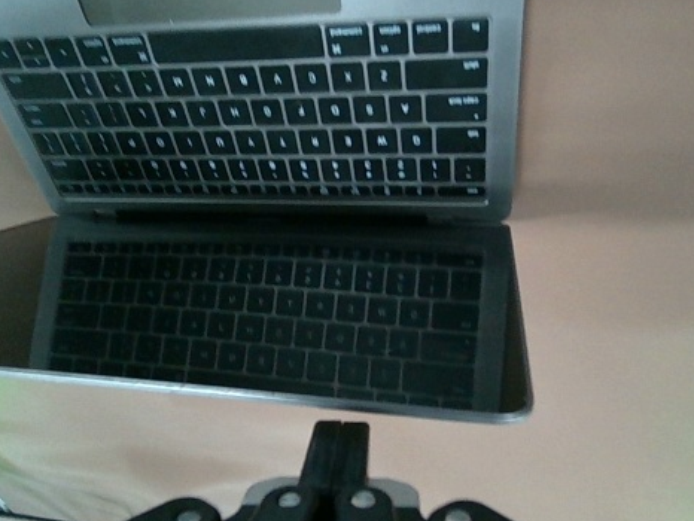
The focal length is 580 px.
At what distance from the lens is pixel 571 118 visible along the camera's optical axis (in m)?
0.29

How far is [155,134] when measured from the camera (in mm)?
337

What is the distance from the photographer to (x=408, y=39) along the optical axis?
27.2 centimetres

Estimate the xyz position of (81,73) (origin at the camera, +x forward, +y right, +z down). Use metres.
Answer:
(0.321, -0.145, -0.103)

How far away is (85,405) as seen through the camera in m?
0.56

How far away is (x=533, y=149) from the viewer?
0.30m

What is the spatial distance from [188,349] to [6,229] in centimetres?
23.1

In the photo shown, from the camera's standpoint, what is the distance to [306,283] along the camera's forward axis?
0.934 ft

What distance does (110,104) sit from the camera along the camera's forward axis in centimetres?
33.0

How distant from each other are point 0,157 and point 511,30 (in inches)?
12.67

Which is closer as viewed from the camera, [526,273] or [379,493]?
[379,493]

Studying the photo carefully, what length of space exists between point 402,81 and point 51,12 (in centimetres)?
18.5

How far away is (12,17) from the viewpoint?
0.31 metres

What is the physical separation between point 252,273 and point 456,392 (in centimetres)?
13.5

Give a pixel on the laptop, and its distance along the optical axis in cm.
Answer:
(261, 110), 31.2 cm

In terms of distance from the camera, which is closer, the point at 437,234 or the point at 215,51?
the point at 215,51

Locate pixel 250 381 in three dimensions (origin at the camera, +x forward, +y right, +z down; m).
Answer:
(0.219, -0.035, 0.045)

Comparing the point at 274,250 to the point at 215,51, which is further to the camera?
the point at 274,250
